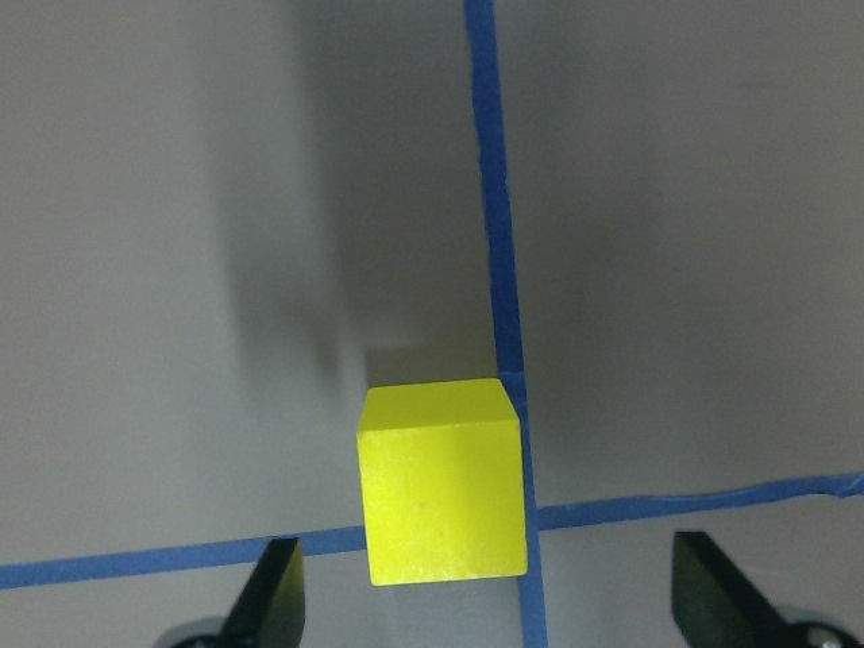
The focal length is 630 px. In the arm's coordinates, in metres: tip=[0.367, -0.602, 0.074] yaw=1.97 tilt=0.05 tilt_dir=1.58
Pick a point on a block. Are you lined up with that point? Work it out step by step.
Block: pixel (442, 500)
Where the gripper would land: (472, 500)
Offset right in the image: about -0.009 m
Offset up in the image: about 0.001 m
Image right, in the arm's axes = (cos(yaw), sin(yaw)) = (cos(1.97), sin(1.97)) = (-0.389, 0.921)
Image up, in the arm's axes = (-sin(yaw), cos(yaw)) = (-0.921, -0.389)
Move = offset right * image right + offset up * image up = -0.009 * (-0.389, 0.921) + 0.001 * (-0.921, -0.389) = (0.003, -0.009) m
New position = tip + move = (0.367, -0.602) + (0.003, -0.009) = (0.370, -0.611) m
Length of the move = sqrt(0.003^2 + (-0.009)^2) = 0.009 m
Lined up (within 0.02 m)? 0.009 < 0.02, so yes
